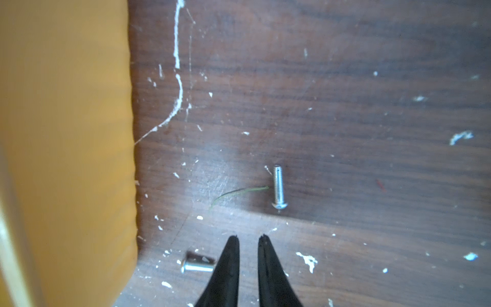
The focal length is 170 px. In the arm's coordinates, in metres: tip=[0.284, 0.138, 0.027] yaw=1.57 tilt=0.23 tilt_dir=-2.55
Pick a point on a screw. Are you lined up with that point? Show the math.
Screw: at (280, 205)
Where the gripper would land: (250, 223)
Gap right in the image ≈ 0.018 m
Gap up in the image ≈ 0.015 m
Image right, in the arm's axes = (cos(yaw), sin(yaw)) = (cos(1.57), sin(1.57)) = (0.001, 1.000)
Image up, in the arm's axes = (-sin(yaw), cos(yaw)) = (-1.000, 0.001)
Move = gap right × image right + gap up × image up = 0.018 × (0.001, 1.000) + 0.015 × (-1.000, 0.001) = (-0.015, 0.018) m
New position = tip + move = (0.284, 0.138) + (-0.015, 0.018) = (0.269, 0.156) m
Length of the move = √((-0.015)² + 0.018²) = 0.023 m
Lined up (within 0.02 m)? 0.023 ≥ 0.02, so no
